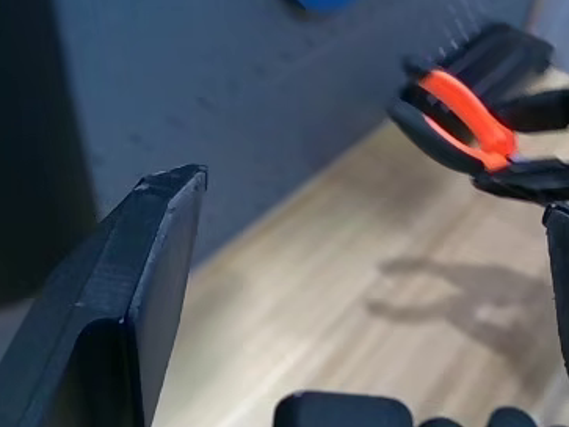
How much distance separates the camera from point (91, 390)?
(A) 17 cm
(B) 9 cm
(B) 9 cm
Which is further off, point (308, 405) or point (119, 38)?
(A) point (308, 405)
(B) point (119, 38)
(B) point (119, 38)
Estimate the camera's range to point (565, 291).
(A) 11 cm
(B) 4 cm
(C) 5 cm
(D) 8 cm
(A) 11 cm
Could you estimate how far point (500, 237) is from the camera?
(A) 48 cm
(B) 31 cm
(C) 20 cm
(A) 48 cm
